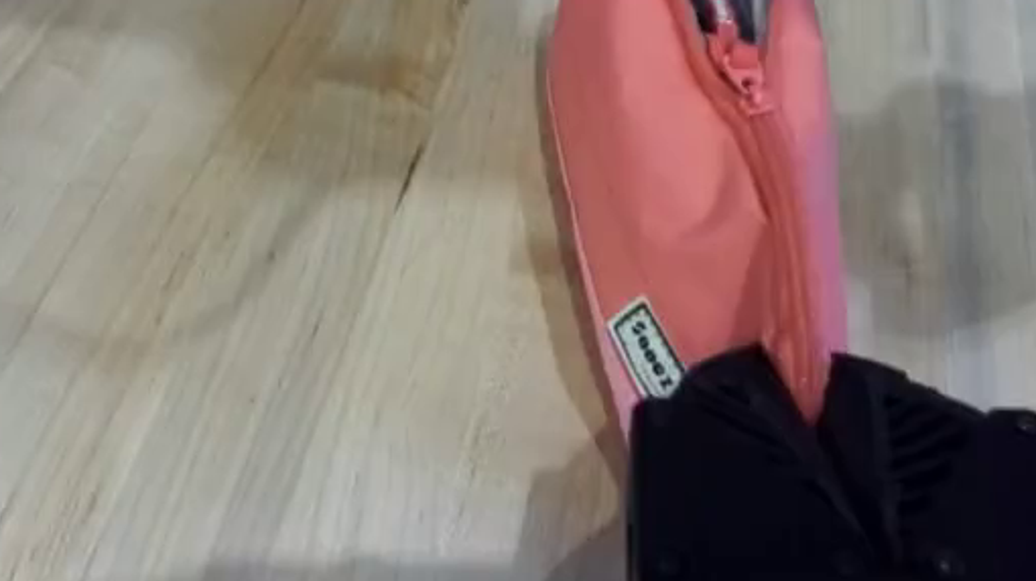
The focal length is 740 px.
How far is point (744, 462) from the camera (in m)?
0.146
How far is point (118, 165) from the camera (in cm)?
25.6
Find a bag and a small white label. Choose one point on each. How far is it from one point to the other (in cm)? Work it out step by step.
Bag: pixel (689, 100), depth ≈ 20.5 cm
Small white label: pixel (644, 346), depth ≈ 20.8 cm
Gap across the image ≈ 6.9 cm
Depth gap = 20.8 - 20.5 = 0.3 cm
Straight-line distance = √(gap across the image² + depth gap²) = √(6.9² + 0.3²) = 6.9 cm
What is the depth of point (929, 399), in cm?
16.8
